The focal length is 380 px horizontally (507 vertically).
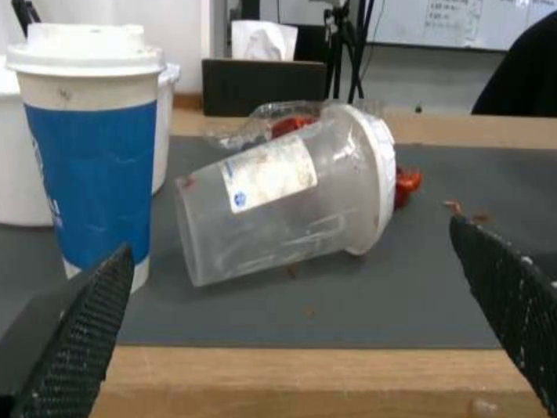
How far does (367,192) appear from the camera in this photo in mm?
260

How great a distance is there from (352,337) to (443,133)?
0.55 m

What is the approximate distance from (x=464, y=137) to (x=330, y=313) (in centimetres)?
52.9

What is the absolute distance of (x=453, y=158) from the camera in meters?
0.56

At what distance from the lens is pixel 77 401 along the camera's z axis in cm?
8.0

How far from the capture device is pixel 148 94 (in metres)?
0.22

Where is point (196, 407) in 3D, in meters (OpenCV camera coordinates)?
(-0.043, 0.077, 0.193)

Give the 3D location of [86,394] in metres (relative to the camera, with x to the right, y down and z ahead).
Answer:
(-0.044, 0.032, 0.084)

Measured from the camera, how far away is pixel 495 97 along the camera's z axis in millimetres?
1771

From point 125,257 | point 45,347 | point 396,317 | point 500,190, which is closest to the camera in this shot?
point 45,347

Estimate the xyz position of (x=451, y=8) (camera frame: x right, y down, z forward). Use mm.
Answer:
(1091, -955, 2462)

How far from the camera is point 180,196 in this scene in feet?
0.78

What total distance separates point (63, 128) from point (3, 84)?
0.27m

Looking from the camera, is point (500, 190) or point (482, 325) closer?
point (482, 325)

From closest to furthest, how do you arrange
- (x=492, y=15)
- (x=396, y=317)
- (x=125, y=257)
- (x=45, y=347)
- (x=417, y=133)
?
(x=45, y=347) → (x=125, y=257) → (x=396, y=317) → (x=417, y=133) → (x=492, y=15)

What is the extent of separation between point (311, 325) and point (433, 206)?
0.747ft

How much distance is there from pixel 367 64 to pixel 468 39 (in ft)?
2.12

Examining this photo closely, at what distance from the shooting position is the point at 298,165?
0.25m

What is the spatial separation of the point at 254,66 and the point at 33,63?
51.7 cm

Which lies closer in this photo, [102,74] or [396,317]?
[102,74]

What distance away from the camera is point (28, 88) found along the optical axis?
0.19 meters

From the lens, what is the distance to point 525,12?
2.52m

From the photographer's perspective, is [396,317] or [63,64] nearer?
[63,64]
